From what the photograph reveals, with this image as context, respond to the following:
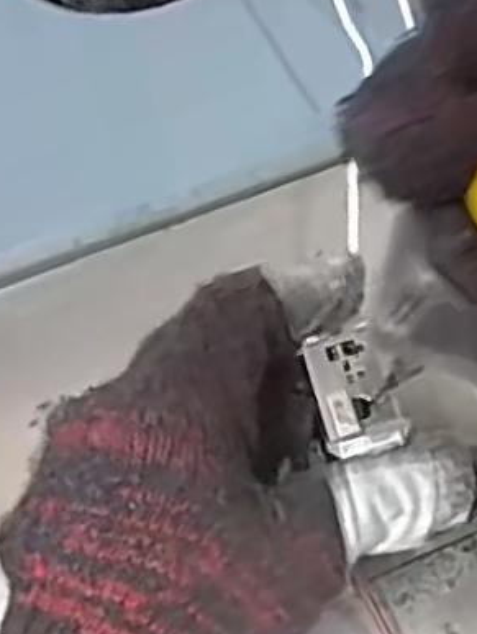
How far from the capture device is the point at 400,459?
0.270m

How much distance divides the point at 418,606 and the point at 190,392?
136mm

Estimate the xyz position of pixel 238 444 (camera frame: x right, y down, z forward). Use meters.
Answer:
(0.000, 0.032, 0.254)

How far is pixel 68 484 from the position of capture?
253mm

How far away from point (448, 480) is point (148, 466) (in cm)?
8.4

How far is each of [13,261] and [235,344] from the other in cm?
16.8

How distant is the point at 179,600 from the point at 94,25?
285mm

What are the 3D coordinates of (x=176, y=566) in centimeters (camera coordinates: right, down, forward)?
(-1.4, 5.9, 23.9)

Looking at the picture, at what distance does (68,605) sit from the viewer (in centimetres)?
24.0

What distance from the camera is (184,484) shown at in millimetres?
243

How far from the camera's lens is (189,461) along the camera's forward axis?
0.803ft

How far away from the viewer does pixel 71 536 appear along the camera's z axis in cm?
24.3

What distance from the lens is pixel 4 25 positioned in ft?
1.458

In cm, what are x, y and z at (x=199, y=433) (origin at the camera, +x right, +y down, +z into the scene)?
(-0.9, 2.9, 24.8)

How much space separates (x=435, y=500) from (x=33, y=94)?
10.11 inches

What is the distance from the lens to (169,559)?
9.41 inches

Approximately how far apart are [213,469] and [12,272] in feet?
0.603

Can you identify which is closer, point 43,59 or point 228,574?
point 228,574

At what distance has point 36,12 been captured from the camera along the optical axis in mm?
446
